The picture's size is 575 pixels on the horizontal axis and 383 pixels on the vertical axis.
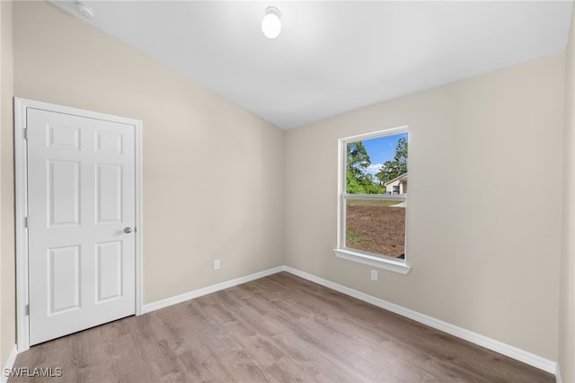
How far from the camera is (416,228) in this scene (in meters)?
2.49

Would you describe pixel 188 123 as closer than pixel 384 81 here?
No

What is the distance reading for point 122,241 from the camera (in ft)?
8.19

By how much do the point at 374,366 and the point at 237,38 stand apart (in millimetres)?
2968

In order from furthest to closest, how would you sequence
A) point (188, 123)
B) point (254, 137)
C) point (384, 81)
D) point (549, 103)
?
point (254, 137) > point (188, 123) > point (384, 81) > point (549, 103)

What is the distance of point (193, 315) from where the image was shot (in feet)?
8.51

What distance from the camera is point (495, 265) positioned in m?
2.00

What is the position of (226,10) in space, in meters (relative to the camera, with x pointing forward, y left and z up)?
(1.91, 0.49, 1.45)

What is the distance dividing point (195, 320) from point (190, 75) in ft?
9.16

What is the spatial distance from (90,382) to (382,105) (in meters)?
3.56

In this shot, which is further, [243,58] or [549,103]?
[243,58]

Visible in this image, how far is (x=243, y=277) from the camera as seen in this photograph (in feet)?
11.5

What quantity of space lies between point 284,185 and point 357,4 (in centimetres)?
274

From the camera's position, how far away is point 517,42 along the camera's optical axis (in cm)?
171

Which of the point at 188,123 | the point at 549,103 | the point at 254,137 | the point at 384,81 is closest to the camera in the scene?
the point at 549,103

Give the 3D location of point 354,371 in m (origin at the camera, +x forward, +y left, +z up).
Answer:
(1.78, -0.50, -1.35)

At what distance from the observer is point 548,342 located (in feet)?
5.82

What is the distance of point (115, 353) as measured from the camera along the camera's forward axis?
1.97m

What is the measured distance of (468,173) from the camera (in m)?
2.14

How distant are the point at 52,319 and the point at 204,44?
2.87 meters

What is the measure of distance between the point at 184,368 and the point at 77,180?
1920 millimetres

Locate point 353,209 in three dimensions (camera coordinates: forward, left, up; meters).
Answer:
(3.18, -0.88, -0.25)

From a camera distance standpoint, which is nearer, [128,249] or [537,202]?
[537,202]
